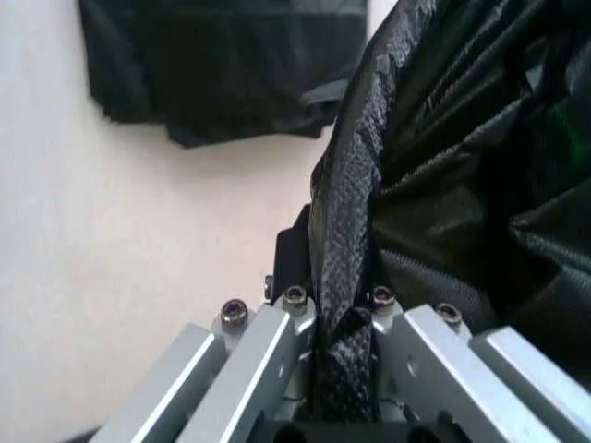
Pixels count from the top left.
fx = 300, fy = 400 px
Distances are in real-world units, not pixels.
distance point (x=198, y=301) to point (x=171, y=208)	12.6cm.
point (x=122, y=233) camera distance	39.1cm.
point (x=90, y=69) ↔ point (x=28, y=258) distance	18.4cm.
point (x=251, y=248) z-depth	49.3cm.
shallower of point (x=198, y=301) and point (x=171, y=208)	Point (x=171, y=208).
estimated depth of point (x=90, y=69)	31.5cm.
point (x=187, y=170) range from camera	40.7cm.
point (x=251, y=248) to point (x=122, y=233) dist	18.8cm.
